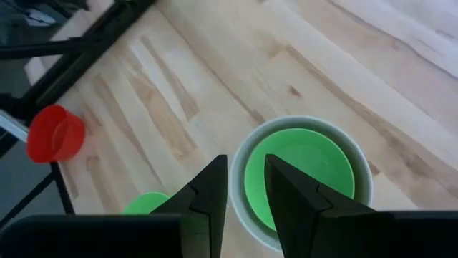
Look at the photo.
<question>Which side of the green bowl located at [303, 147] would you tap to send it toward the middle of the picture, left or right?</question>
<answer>Right</answer>
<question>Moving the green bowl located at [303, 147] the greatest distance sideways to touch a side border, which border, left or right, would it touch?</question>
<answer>Left</answer>
